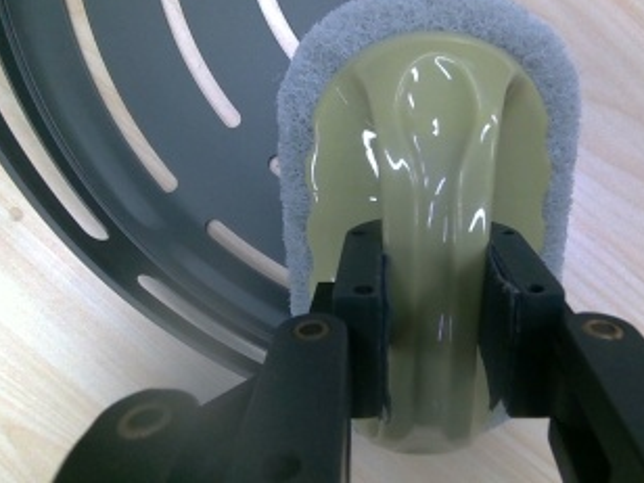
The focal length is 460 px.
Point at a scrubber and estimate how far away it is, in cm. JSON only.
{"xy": [429, 97], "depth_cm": 9.2}
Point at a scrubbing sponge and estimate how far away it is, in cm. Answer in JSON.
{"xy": [427, 7], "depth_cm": 9.8}
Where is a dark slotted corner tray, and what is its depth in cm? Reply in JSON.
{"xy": [159, 245], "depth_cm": 20.3}
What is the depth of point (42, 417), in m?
0.210
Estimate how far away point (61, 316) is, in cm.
20.6
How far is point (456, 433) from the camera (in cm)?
10.0
